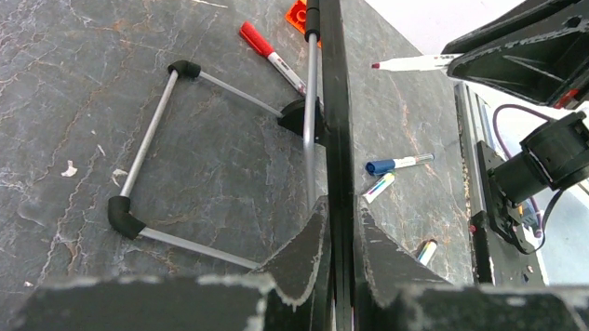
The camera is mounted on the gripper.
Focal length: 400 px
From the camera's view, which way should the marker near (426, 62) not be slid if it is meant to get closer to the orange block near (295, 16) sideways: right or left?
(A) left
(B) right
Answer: (B)
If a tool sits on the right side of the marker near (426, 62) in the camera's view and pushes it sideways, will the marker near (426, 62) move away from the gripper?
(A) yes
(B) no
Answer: (B)
